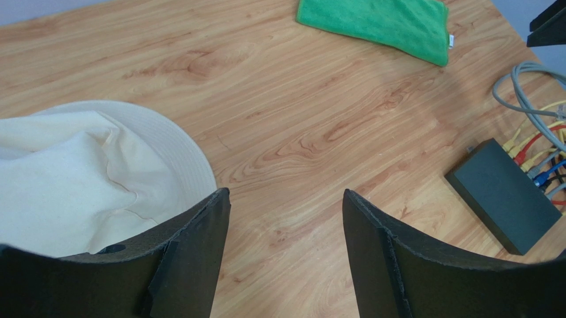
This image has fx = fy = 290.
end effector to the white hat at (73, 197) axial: 3.5 cm
